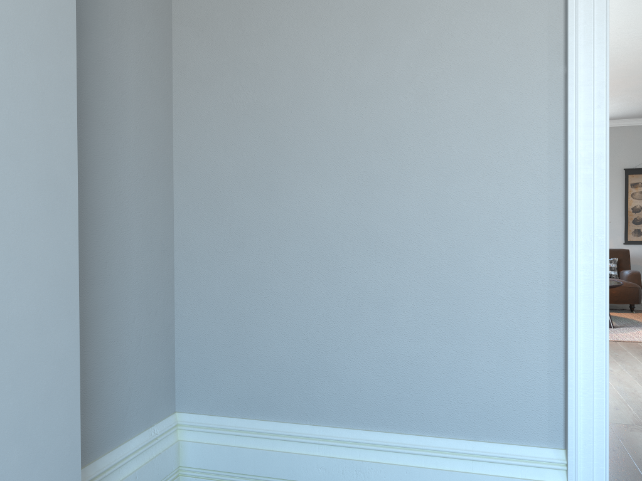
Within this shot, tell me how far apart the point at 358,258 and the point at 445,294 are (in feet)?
1.16

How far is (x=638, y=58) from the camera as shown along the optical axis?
5.30 m

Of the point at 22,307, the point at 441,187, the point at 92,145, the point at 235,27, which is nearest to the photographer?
the point at 22,307

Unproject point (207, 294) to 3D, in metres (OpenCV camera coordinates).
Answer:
(-0.47, 0.22, 2.31)

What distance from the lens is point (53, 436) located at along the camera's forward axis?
1312 millimetres

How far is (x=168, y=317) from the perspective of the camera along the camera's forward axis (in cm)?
231

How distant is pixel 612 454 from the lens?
2.77 m

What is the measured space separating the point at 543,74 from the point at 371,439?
1467 mm

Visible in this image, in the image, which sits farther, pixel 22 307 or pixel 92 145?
pixel 92 145

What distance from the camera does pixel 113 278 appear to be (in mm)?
1966

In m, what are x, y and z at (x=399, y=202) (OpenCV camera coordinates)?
(0.29, -0.14, 2.08)

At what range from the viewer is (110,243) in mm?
1950

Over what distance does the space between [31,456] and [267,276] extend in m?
1.13

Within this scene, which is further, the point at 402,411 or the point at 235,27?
the point at 235,27

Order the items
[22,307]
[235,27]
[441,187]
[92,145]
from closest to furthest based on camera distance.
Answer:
[22,307] < [92,145] < [441,187] < [235,27]

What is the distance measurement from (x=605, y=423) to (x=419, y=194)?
1.01m

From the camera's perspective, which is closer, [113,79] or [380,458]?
[113,79]

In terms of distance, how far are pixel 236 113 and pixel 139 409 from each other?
1217 millimetres

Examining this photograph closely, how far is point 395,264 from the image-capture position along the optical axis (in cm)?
209

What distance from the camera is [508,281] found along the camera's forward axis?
1982 millimetres

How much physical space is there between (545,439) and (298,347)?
37.6 inches

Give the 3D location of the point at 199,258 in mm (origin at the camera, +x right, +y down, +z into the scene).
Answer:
(-504, 73, 2318)

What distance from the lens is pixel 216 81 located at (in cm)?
228
